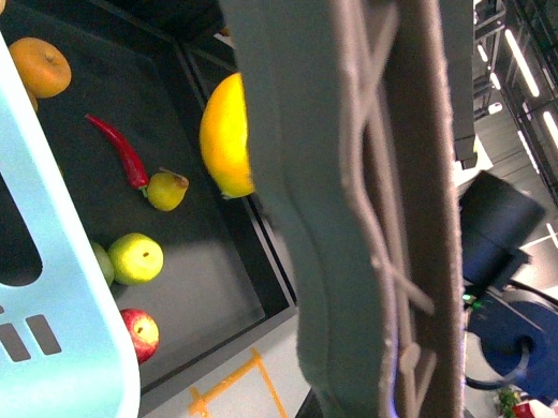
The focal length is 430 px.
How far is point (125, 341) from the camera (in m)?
0.22
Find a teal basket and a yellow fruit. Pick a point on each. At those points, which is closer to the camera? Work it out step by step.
Teal basket: at (63, 368), depth ≈ 22.1 cm
Yellow fruit: at (167, 185), depth ≈ 77.4 cm
Depths: 22.1 < 77.4
Answer: teal basket
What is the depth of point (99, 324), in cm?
21.6
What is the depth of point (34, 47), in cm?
61.1
